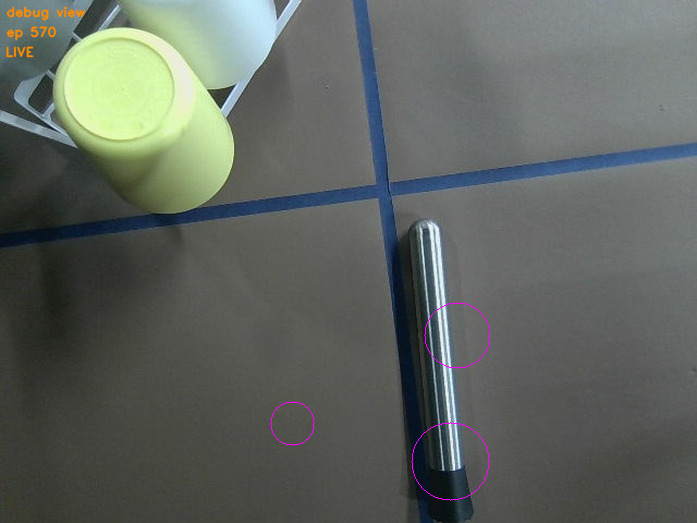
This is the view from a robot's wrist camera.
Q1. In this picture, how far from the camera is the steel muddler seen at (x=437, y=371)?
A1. 13.8 inches.

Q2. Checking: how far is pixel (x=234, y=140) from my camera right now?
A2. 14.3 inches.

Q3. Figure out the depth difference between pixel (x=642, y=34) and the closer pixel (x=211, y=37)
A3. 4.4 inches.

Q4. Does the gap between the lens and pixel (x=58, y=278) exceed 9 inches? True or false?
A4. True.

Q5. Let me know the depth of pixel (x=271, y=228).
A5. 14.3 inches.

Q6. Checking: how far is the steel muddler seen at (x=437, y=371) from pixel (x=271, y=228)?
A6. 6.1 inches.

